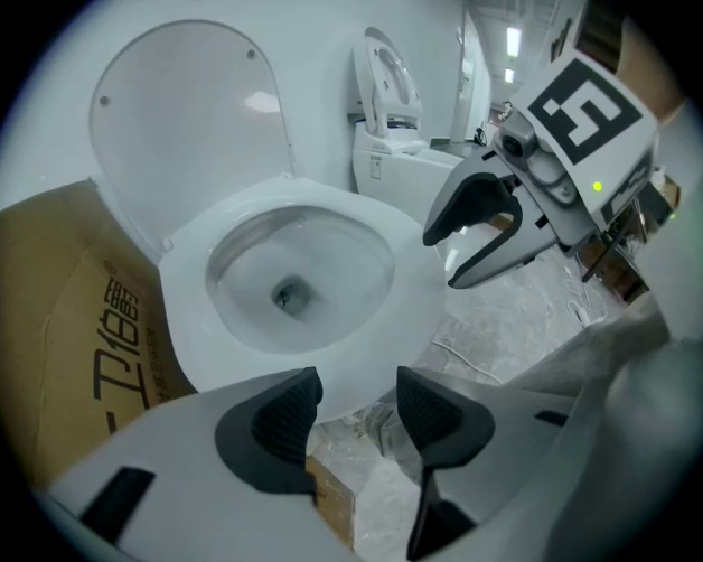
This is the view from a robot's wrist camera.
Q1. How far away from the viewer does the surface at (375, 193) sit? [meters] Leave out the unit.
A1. 0.736

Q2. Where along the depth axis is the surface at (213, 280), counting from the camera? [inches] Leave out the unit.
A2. 10.5

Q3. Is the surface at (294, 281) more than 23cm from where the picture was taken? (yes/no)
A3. yes

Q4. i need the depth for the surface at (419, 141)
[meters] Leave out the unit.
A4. 0.701

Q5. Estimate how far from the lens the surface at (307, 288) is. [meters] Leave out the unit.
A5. 0.440

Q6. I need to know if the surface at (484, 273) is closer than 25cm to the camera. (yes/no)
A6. yes

